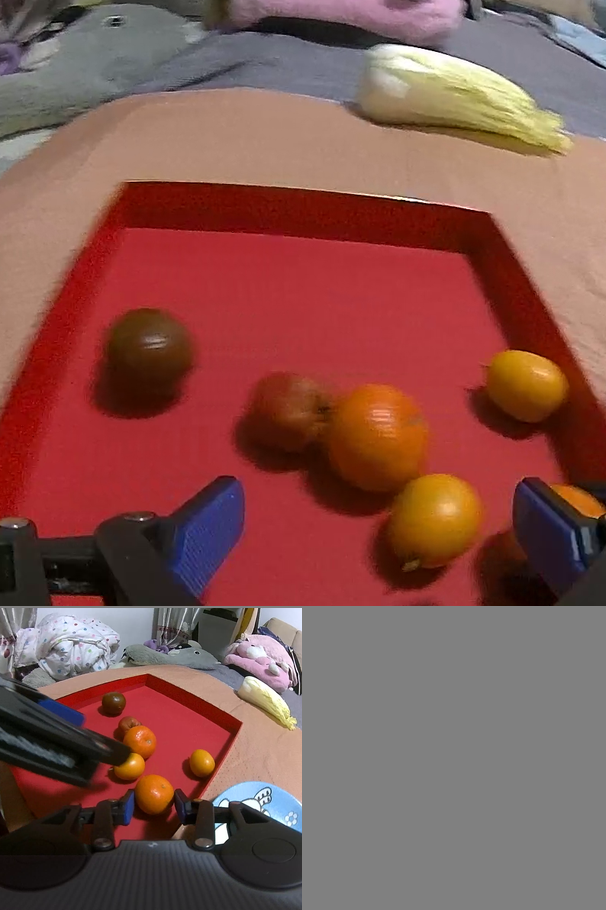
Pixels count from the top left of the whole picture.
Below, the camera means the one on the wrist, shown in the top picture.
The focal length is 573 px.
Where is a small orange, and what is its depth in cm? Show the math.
Position in the image: (435, 521)
Opposite edges: (390, 551), (474, 491)
Apparent span = sqrt((474 - 390)^2 + (551 - 491)^2) = 103 px
Real span: about 3.6 cm
Depth = focal length * real span / apparent span = 573 * 3.6 / 103 = 20.0 cm
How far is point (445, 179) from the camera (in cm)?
44.7
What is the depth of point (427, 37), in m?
0.787
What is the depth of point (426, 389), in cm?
27.4
